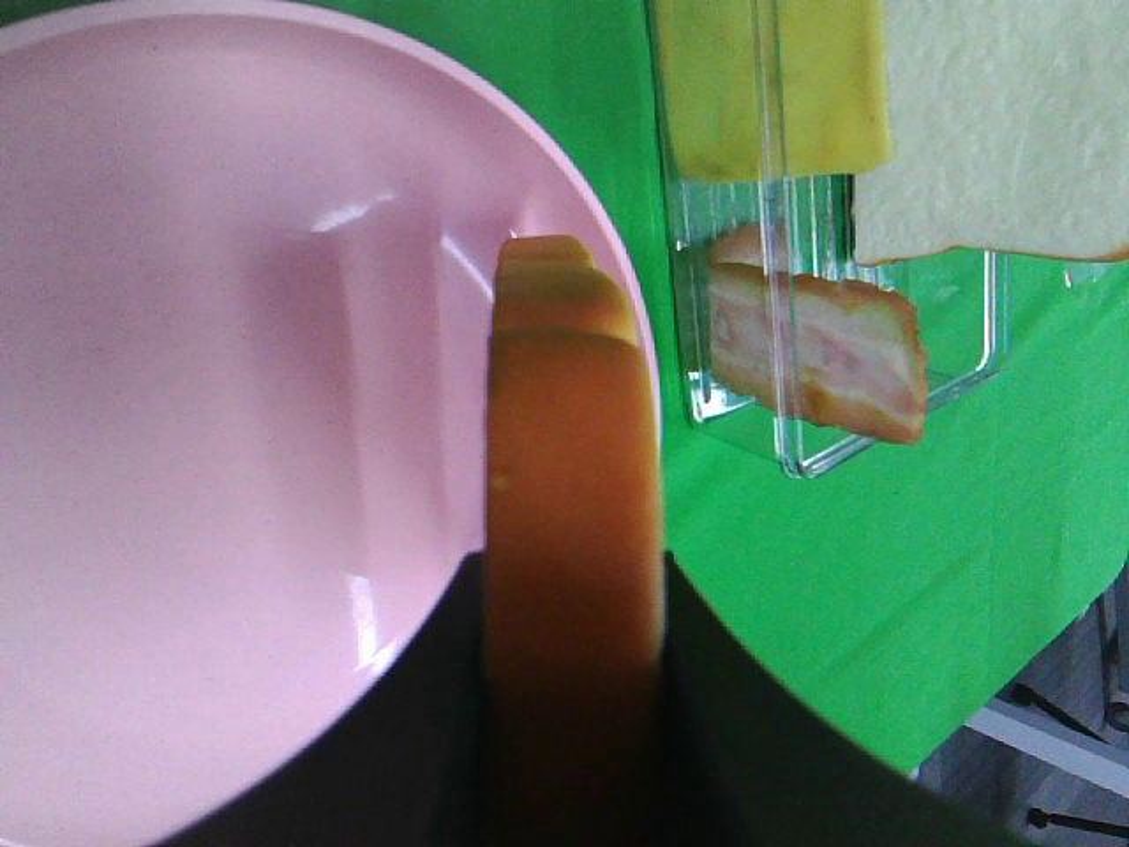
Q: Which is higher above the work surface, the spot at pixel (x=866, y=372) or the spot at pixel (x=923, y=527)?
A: spot at pixel (x=866, y=372)
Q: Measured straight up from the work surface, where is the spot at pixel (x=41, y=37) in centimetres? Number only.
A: 3.1
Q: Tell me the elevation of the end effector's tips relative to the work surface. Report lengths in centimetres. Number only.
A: 11.4
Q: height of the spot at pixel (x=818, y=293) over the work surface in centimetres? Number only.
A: 5.8
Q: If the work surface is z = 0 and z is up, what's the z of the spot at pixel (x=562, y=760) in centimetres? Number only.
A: 14.5
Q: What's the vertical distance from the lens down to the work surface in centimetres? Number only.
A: 20.2
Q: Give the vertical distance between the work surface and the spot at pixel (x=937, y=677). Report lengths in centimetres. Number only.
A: 0.0
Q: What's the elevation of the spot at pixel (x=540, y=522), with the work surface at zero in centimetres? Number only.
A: 14.0
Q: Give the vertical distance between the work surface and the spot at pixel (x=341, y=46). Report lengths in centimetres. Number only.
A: 2.9
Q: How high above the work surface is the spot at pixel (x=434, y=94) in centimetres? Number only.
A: 2.8
